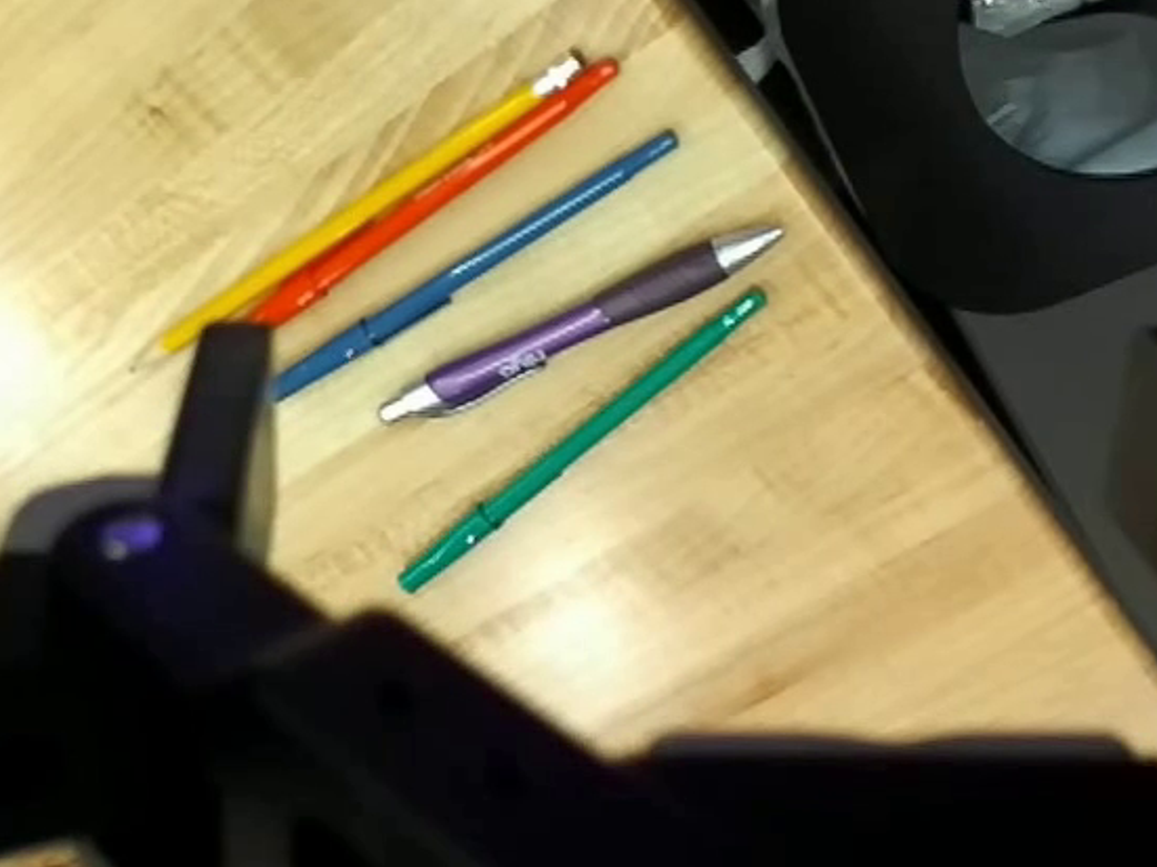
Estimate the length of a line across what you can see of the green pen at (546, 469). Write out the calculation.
Actual span: about 15.3 cm
Opposite edges: (402, 586), (765, 293)
Span in the image = sqrt((765 - 402)^2 + (586 - 293)^2) = 466 px
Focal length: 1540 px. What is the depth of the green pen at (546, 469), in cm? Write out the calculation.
Depth = focal length * actual span / span in the image = 1540 * 15.3 / 466 = 50.6 cm
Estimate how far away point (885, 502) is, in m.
0.487
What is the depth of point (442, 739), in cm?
8.6
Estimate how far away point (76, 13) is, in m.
0.460
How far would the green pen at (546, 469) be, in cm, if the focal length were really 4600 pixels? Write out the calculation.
Depth = focal length * actual span / span in the image = 4600 * 15.3 / 466 = 151.0 cm
